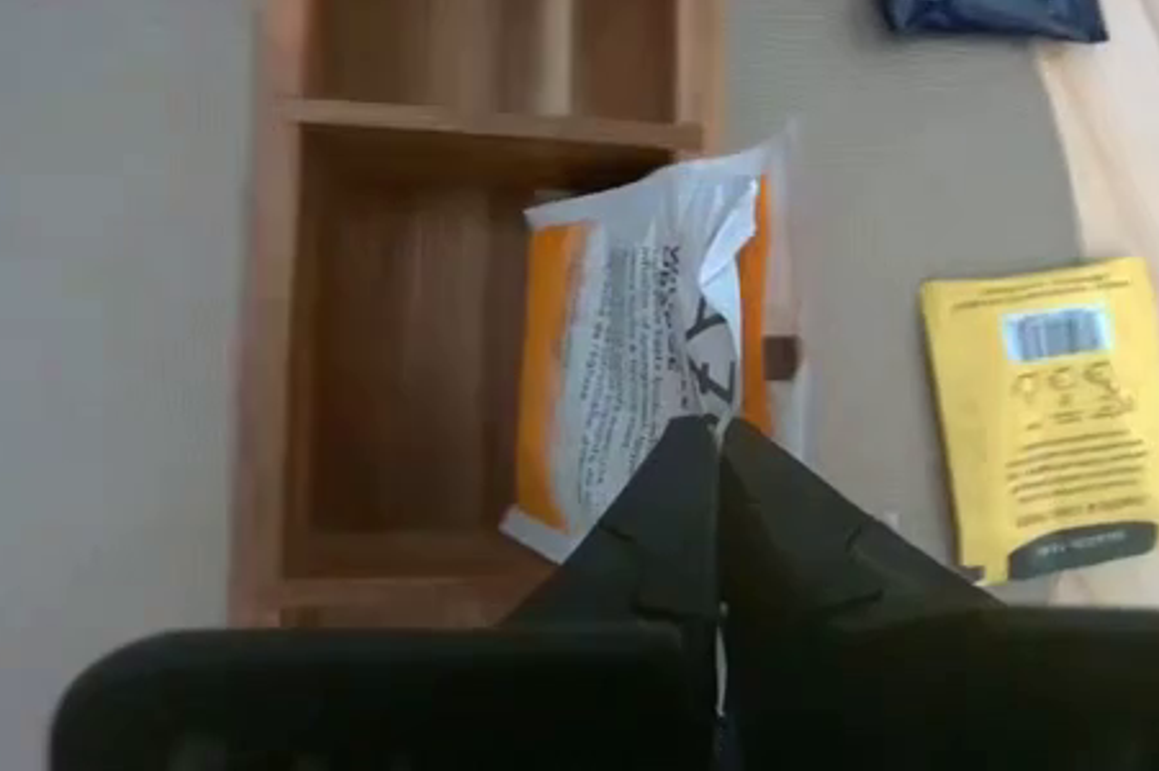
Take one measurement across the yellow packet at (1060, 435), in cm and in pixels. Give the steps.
Physical size ≈ 7.4 cm
Edge pixels: (1037, 273), (1079, 565)
Size in the image = √((1079 − 1037)² + (565 − 273)²) = 295 px
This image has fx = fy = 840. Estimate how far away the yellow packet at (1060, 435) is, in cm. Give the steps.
Depth = focal length × physical size / size in the image = 840 × 7.4 / 295 = 21.1 cm
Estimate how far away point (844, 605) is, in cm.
6.2
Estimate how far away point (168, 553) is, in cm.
17.1
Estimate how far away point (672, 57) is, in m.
0.150
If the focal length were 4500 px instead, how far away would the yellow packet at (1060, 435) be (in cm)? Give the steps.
Depth = focal length × physical size / size in the image = 4500 × 7.4 / 295 = 112.9 cm
